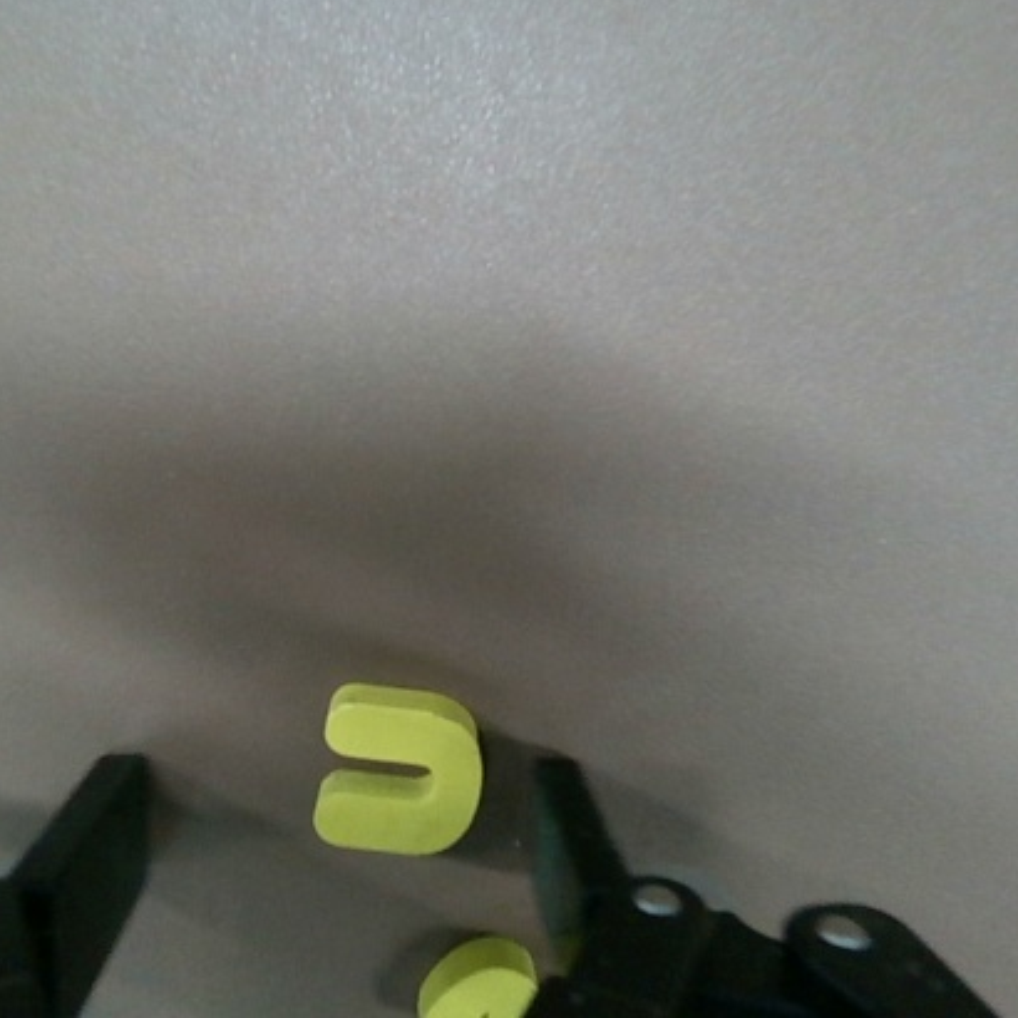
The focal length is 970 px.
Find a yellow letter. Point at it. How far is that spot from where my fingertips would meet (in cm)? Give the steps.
Where the fingertips would meet: at (337, 797), depth ≈ 16.4 cm
Yellow letter: at (371, 808), depth ≈ 14.5 cm
Forward = object depth - fingertip depth = 14.5 - 16.4 = -1.9 cm
Right of the fingertips ≈ 0.6 cm
Down from the fingertips ≈ -0.6 cm
Straight-line distance = sqrt(forward^2 + right^2 + down^2) = sqrt((-1.9)^2 + 0.6^2 + (-0.6)^2) = 2.1 cm
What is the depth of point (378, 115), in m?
0.13
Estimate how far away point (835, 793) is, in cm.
14.9
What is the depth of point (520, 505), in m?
0.14
